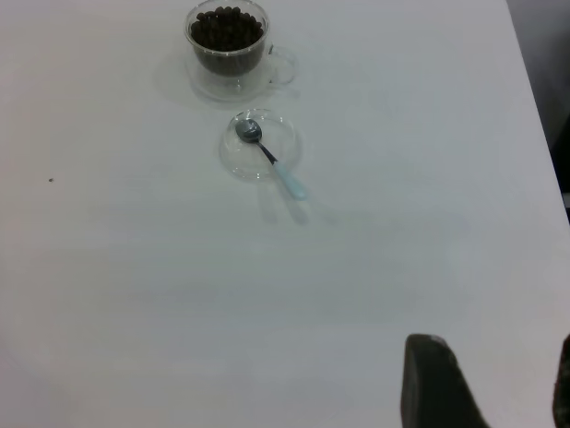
camera-to-coffee beans at pixel (228, 27) distance: 586mm
camera-to-coffee cup at pixel (228, 46) distance: 581mm
camera-to-cup lid at pixel (258, 147) distance: 591mm
camera-to-blue spoon at pixel (272, 160) distance: 581mm
camera-to-point at (39, 303) distance: 493mm
camera-to-point at (311, 32) distance: 685mm
estimated depth of the point at (563, 415): 126mm
